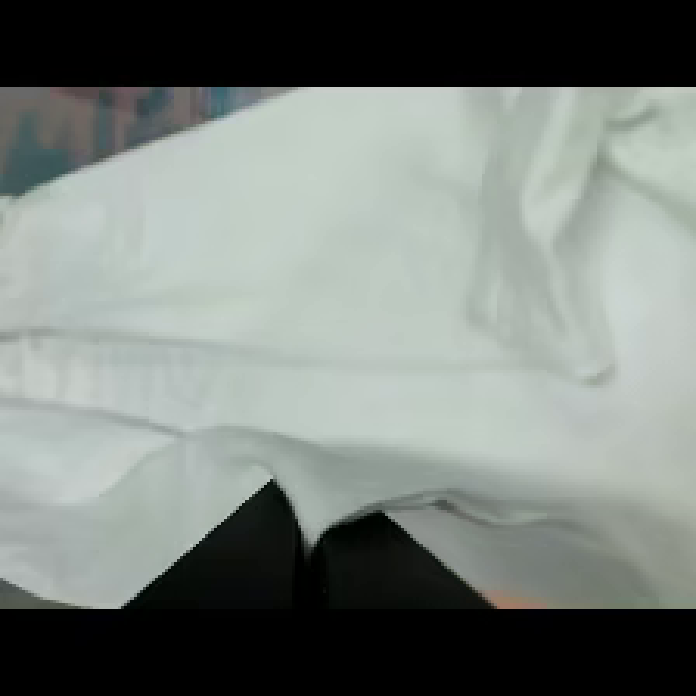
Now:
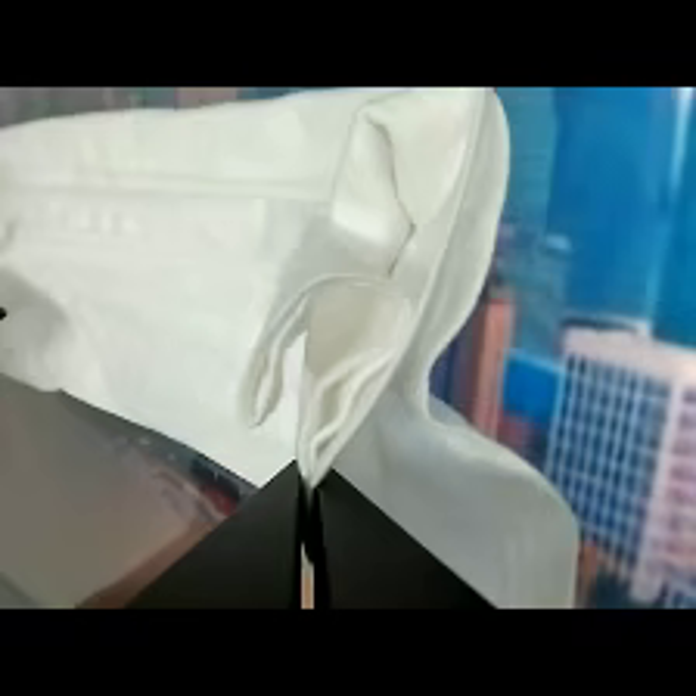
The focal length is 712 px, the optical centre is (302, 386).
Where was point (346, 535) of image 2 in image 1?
on the gripper
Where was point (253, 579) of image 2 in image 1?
on the gripper
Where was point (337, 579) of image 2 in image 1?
on the gripper
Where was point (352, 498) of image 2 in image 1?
on the gripper
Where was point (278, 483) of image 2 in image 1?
on the gripper
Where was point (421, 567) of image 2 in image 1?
on the gripper
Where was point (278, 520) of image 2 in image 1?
on the gripper
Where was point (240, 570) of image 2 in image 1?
on the gripper
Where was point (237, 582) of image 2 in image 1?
on the gripper
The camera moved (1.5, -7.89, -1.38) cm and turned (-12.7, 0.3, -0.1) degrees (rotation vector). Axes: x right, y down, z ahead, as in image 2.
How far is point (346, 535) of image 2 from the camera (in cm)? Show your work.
In image 1: it moves with the camera, so can't triangulate
Depth by eye ~ 14.7 cm
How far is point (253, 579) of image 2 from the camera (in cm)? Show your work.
In image 1: it moves with the camera, so can't triangulate
Depth by eye ~ 12.9 cm
